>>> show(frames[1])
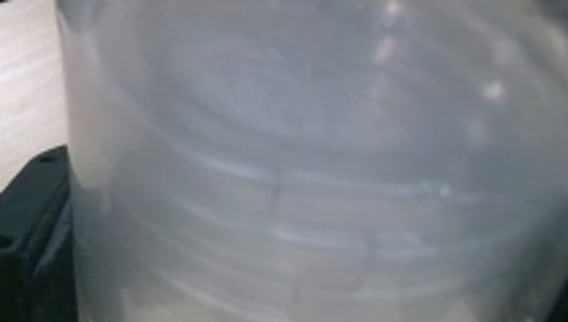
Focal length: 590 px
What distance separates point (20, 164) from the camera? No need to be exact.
Point (20, 164) sits about 28 centimetres away.

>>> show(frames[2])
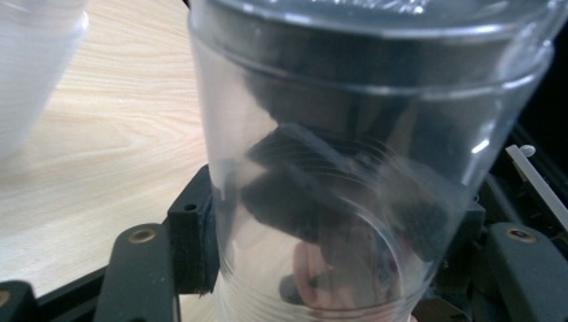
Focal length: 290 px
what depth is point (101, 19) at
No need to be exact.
Estimated at 32 centimetres.

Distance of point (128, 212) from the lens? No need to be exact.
Maybe 20 centimetres.

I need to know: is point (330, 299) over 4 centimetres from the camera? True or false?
true

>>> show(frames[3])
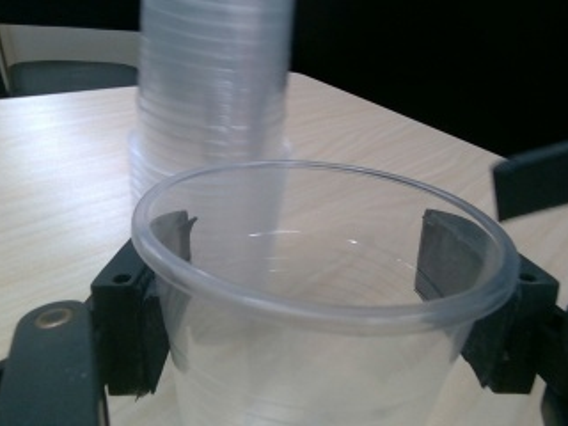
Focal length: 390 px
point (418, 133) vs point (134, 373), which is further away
Point (418, 133) is further.

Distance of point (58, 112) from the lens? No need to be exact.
38 centimetres from the camera.

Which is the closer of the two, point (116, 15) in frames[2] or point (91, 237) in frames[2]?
Point (91, 237) in frames[2], by the look of it.

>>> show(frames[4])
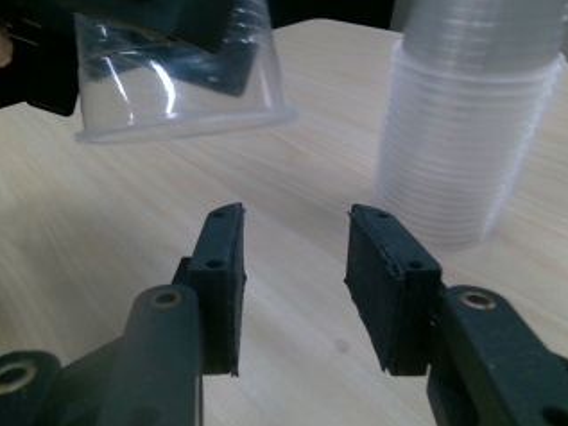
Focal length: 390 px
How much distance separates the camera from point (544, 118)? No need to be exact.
Around 33 centimetres.

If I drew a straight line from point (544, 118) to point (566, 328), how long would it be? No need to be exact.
Around 22 centimetres, point to point.

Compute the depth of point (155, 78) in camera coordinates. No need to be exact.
The depth is 10 centimetres.

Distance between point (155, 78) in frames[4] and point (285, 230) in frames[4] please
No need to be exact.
About 14 centimetres apart.

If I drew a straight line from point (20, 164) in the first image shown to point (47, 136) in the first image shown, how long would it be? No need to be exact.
My estimate is 2 centimetres.

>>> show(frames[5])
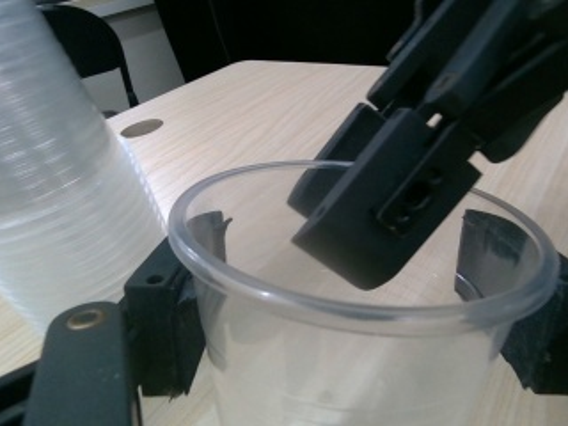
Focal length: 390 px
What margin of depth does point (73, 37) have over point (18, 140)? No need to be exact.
My estimate is 79 centimetres.

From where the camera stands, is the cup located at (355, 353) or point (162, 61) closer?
The cup located at (355, 353) is closest.

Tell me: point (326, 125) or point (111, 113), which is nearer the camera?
Pretty sure it's point (326, 125).

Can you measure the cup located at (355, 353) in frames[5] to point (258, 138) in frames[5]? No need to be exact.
It's about 33 centimetres.

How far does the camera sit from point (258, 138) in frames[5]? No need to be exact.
Roughly 37 centimetres.

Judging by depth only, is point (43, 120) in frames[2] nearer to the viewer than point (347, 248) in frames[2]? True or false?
false

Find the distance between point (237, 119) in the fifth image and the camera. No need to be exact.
I'd estimate 43 centimetres.

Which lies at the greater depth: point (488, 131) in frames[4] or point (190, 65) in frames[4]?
Point (488, 131) in frames[4] is the farther one.

